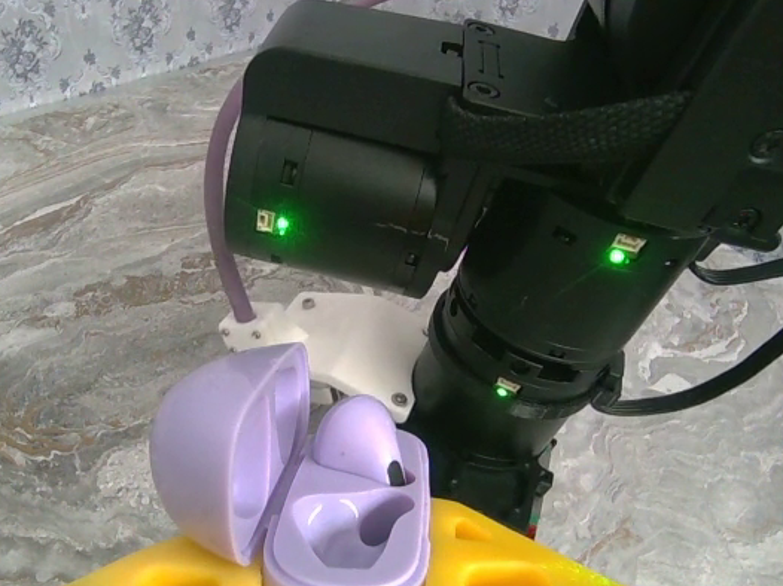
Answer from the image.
Can you estimate how wide the lilac earbud actually is?
=> It measures about 0.012 m.
The case lid at (231, 426) and the lilac case at (241, 482): distance?
=> ~0.008 m
